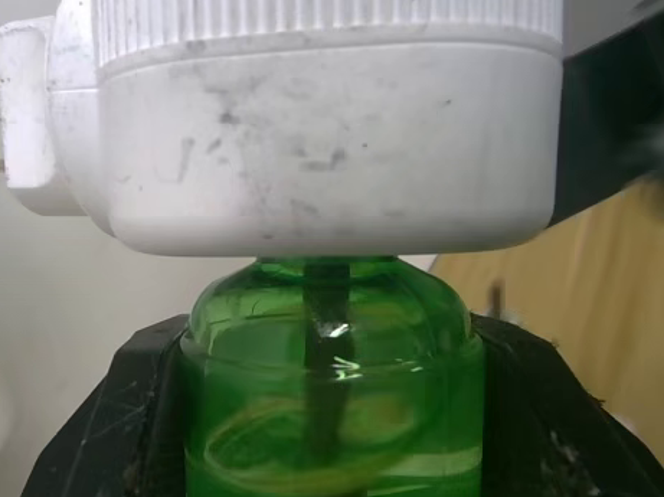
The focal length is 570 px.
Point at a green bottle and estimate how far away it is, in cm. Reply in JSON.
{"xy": [334, 370], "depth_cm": 6.6}
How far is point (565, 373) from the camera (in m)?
0.07
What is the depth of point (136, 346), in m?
0.08
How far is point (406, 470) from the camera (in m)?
0.07
